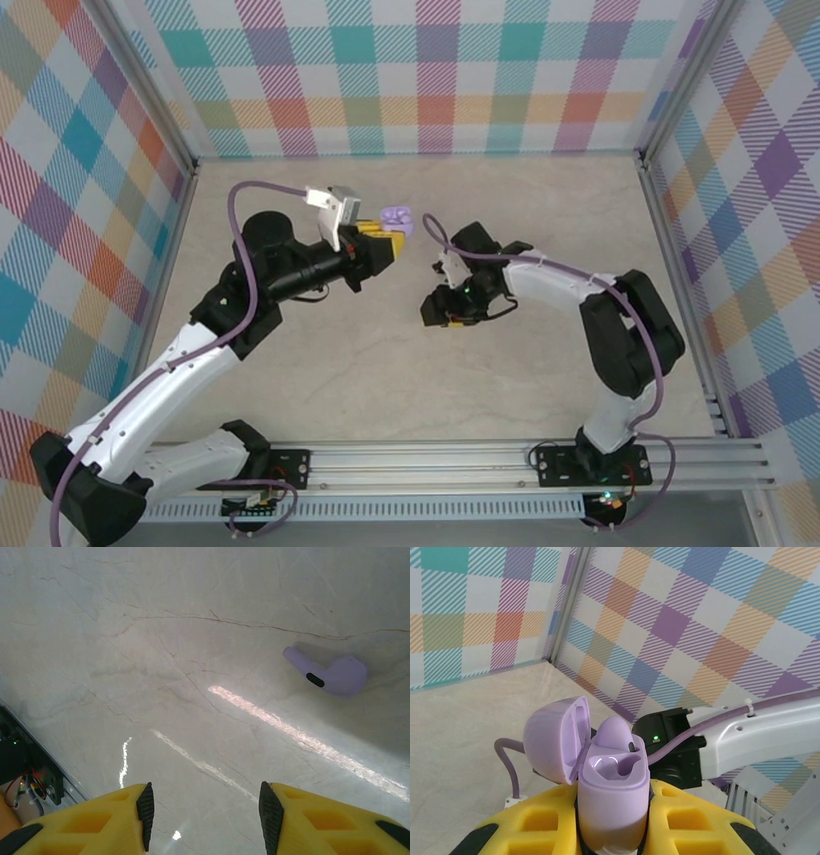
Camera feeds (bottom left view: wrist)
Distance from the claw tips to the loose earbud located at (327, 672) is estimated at 6.6 centimeters.
